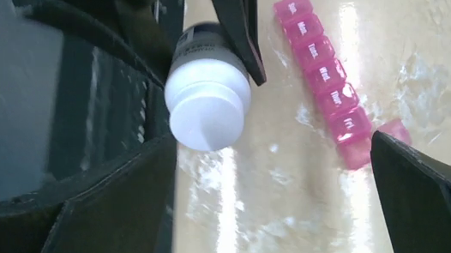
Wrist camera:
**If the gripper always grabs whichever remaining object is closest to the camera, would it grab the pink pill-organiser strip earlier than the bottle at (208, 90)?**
No

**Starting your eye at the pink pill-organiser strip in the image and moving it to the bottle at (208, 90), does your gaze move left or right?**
Left

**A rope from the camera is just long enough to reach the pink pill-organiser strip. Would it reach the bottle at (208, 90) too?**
Yes

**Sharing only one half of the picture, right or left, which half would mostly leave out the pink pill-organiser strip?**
Left

